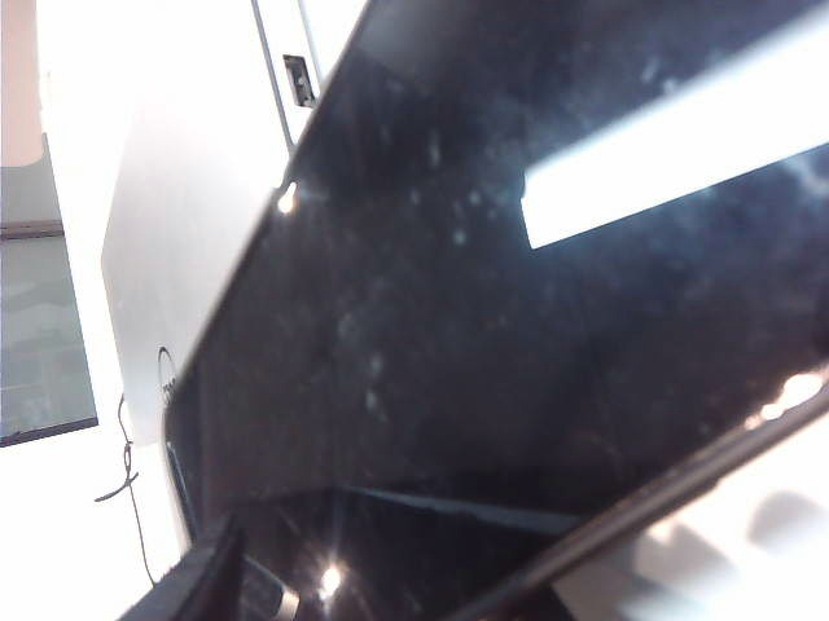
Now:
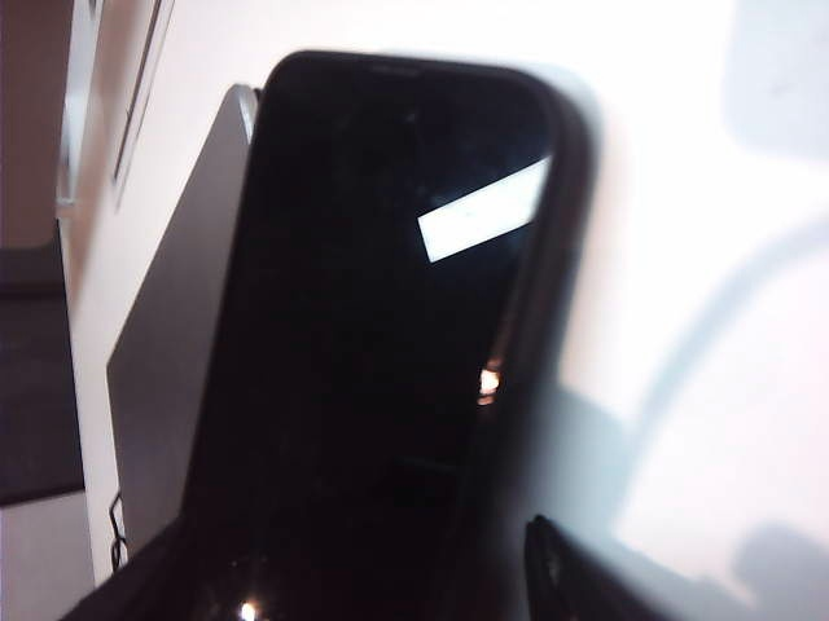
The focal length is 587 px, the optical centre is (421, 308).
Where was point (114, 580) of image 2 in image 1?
on the gripper
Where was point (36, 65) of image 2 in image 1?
out of view
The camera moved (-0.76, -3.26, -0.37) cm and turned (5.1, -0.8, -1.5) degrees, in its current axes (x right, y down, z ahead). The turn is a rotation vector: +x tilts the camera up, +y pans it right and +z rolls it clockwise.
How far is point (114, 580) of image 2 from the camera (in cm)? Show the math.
Match in image 1: it moves with the camera, so can't triangulate
Estimated depth ≈ 8.1 cm
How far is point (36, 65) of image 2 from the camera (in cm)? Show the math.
Match in image 1: out of view, so can't triangulate
Estimated depth ≈ 49.9 cm
